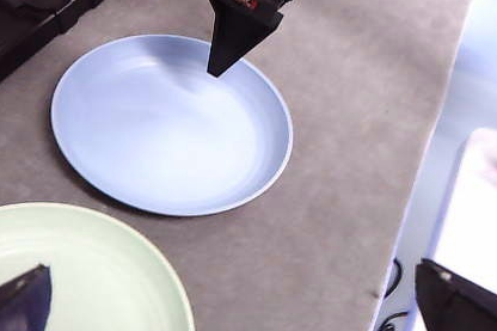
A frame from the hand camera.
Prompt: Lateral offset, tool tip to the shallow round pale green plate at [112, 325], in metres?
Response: 0.079 left

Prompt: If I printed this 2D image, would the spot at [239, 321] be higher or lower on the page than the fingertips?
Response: lower

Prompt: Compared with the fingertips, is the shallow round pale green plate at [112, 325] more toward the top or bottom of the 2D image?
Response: bottom

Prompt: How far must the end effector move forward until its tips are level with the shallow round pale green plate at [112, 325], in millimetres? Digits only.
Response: 181

